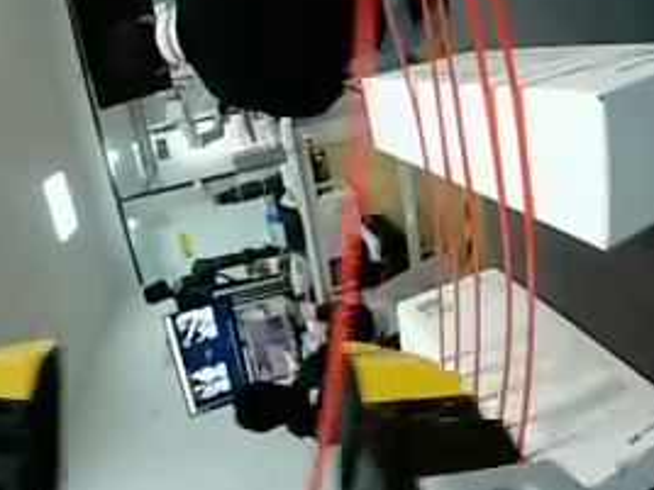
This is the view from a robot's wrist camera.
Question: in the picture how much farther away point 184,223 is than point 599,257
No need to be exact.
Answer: 5.5 meters

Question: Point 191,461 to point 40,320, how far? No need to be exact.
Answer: 1.6 meters

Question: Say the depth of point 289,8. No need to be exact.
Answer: 1.3 meters

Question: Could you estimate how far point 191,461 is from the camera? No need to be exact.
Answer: 3.2 meters

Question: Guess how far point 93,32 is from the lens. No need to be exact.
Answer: 1.8 meters

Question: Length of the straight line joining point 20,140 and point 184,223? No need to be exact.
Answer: 2.4 meters

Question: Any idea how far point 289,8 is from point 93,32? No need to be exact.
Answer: 1.0 meters

